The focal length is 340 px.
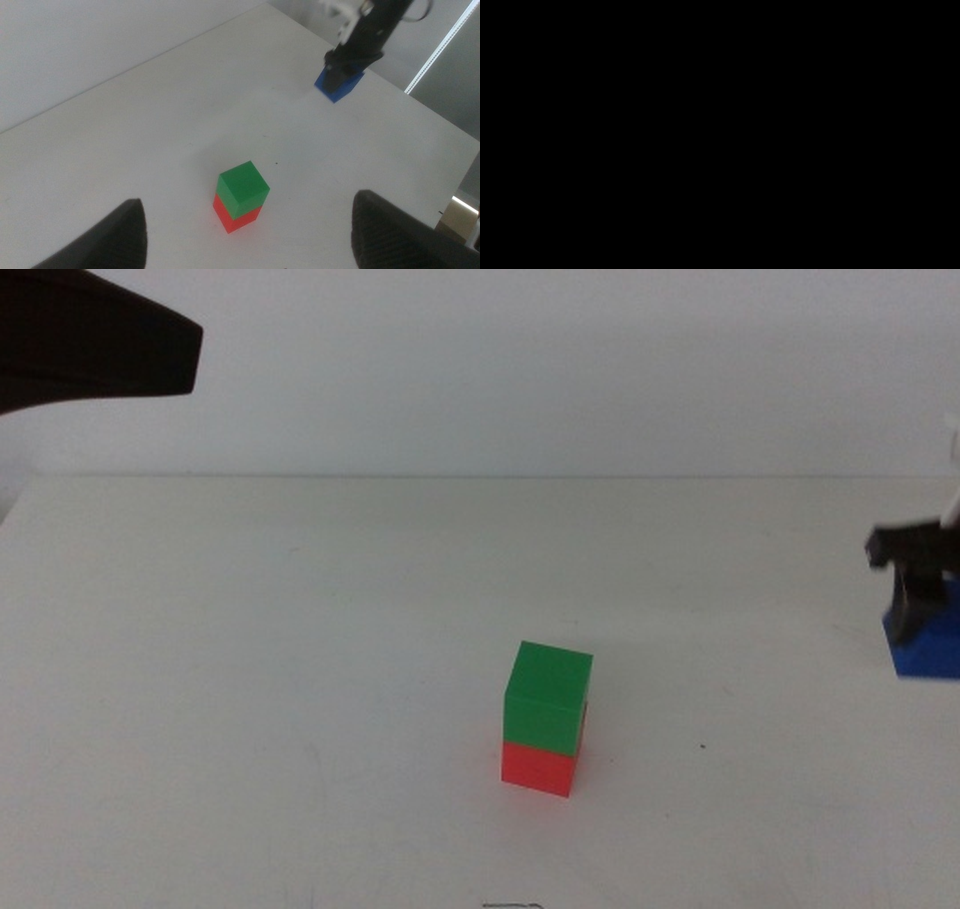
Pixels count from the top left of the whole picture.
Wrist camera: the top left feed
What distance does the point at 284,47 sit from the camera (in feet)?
2.651

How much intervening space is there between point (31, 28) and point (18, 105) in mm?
137

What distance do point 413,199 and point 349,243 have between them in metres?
0.153

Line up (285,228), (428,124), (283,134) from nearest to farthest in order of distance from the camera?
1. (285,228)
2. (283,134)
3. (428,124)

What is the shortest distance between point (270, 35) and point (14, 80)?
544 millimetres

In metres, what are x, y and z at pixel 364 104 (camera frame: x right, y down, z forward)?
(0.253, -0.067, 0.714)

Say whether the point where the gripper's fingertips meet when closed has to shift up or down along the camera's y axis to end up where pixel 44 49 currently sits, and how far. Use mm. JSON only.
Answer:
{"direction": "up", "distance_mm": 161}

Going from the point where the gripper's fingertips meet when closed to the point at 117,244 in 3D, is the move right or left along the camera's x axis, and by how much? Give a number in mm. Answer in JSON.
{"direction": "left", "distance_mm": 38}

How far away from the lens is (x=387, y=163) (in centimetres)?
61.9

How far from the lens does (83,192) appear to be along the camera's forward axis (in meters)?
0.513

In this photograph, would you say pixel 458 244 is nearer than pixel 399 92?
Yes

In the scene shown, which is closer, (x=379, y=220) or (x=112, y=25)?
(x=379, y=220)

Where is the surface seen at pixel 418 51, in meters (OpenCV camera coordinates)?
(0.419, -0.203, 0.820)

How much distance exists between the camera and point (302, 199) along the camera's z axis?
55.1 cm

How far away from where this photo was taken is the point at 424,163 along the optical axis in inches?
24.78

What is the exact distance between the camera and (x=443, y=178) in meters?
0.615

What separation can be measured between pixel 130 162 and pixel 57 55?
203 millimetres

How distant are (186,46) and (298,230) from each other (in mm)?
474

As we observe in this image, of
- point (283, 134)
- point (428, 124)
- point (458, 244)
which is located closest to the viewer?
point (458, 244)

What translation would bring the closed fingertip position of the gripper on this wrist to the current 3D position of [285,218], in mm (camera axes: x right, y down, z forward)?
(62, 98, 407)

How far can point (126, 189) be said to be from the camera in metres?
0.525

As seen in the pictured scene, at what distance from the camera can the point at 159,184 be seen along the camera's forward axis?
1.762 ft

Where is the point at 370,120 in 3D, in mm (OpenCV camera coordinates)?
(254, -31, 685)

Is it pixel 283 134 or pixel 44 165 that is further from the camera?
pixel 283 134

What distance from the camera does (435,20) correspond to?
75.9 centimetres

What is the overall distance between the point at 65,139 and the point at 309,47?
56.5 cm

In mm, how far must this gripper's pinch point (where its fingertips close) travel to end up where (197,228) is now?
400
